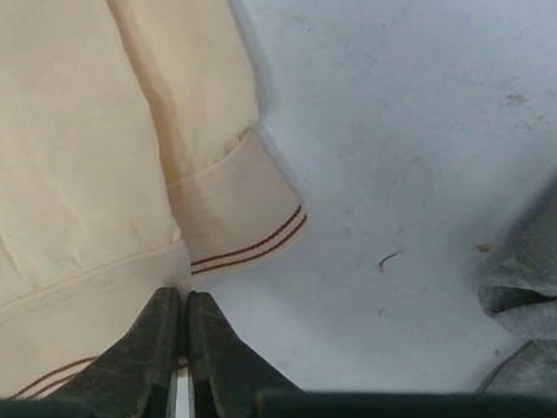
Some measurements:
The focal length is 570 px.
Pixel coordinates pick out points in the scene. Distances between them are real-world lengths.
how far is it the spot at pixel (243, 265) to the spot at pixel (345, 250)
Roughly 3.2 cm

What is the depth value of the spot at pixel (243, 265)?
Roughly 18.3 cm

Depth to the spot at pixel (163, 41), please.
Roughly 15.0 cm

